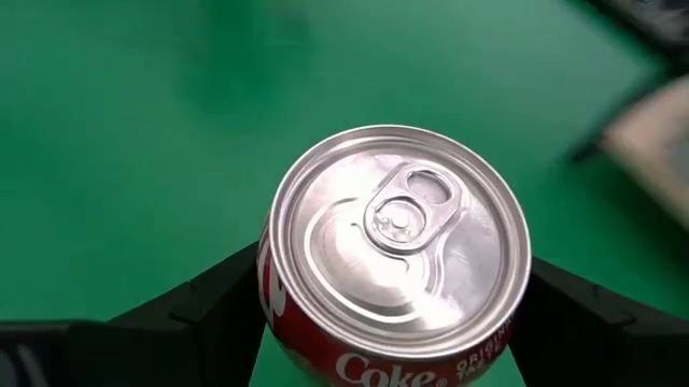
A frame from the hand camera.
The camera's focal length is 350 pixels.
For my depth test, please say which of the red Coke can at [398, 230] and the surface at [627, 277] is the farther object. the surface at [627, 277]
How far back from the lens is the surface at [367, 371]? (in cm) around 7 centimeters
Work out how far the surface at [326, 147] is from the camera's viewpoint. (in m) around 0.09 meters
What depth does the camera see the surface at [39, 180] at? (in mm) around 238 millimeters
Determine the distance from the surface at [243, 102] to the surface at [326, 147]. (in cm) around 23 centimeters
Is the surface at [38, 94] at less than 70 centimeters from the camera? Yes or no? yes
